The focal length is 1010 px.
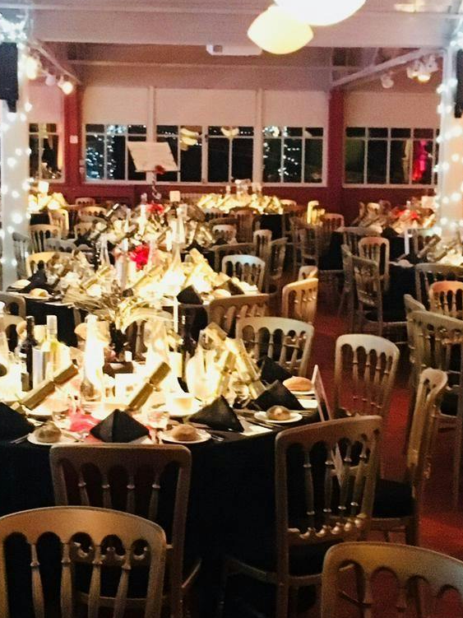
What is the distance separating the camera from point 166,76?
17.6m

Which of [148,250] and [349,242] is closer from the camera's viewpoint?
[148,250]

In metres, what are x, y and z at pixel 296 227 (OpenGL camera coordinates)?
(0.85, 1.07, -13.34)

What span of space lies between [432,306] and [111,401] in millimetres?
3222

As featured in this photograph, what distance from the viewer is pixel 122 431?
3.45 m

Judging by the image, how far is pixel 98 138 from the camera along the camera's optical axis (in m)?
17.8

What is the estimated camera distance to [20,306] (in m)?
6.20

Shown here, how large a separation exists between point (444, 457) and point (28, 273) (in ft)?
13.4

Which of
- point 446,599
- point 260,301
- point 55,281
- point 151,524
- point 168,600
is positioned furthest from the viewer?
point 55,281

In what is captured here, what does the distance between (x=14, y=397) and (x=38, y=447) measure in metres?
0.55

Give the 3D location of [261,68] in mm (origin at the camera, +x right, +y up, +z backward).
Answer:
(507, 4132, -17463)

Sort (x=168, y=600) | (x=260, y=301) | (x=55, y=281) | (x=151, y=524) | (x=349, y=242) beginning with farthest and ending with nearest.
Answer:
1. (x=349, y=242)
2. (x=55, y=281)
3. (x=260, y=301)
4. (x=168, y=600)
5. (x=151, y=524)

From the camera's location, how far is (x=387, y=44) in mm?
10264

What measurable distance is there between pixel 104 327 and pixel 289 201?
13143 mm

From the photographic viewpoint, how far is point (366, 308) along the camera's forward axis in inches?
378

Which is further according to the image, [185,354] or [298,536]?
[185,354]

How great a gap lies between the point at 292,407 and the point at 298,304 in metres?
2.36

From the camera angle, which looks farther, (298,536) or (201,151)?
(201,151)

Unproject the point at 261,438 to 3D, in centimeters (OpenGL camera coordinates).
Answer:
(10, -46, -361)

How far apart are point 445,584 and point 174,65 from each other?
15927mm

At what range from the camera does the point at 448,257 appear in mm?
9072

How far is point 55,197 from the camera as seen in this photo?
14556mm

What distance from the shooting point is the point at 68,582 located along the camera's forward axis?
239 cm
